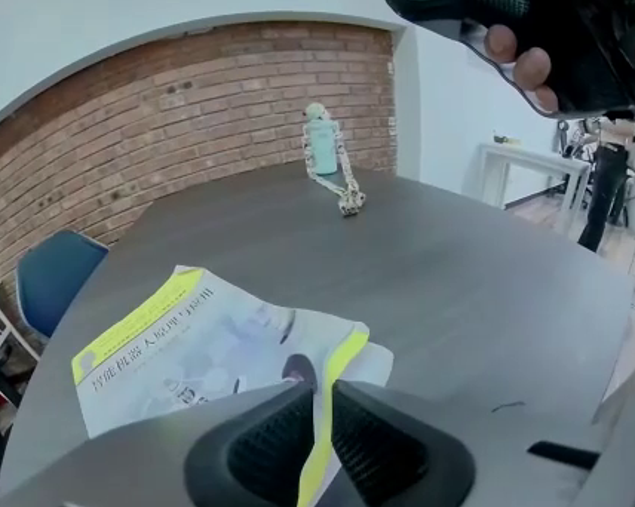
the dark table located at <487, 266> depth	23.5 cm
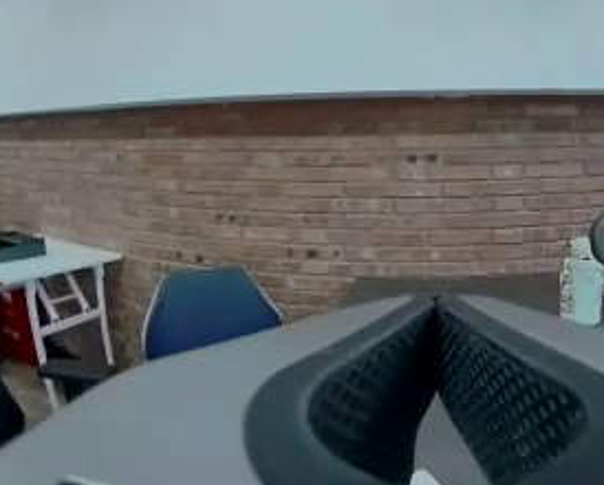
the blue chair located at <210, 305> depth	130.0 cm
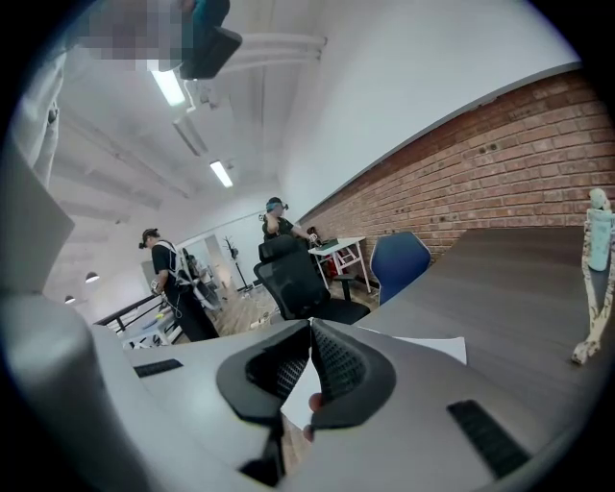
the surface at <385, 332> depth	34.4 cm
